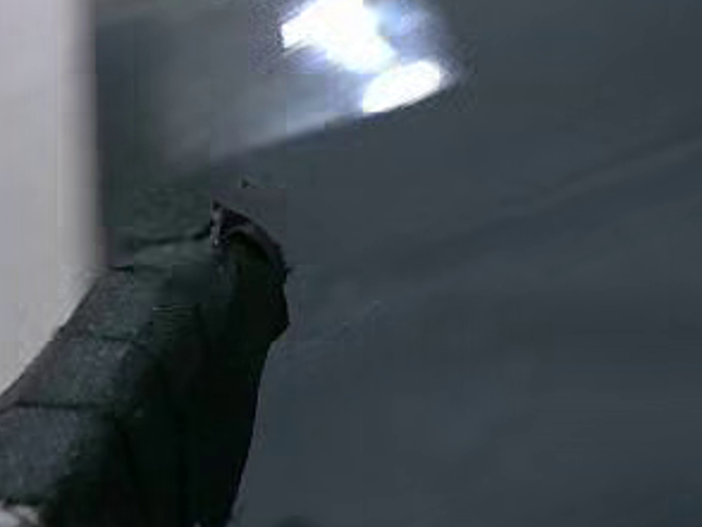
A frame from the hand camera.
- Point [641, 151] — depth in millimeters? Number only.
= 189
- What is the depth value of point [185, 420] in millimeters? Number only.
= 80
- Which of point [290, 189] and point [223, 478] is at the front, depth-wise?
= point [223, 478]
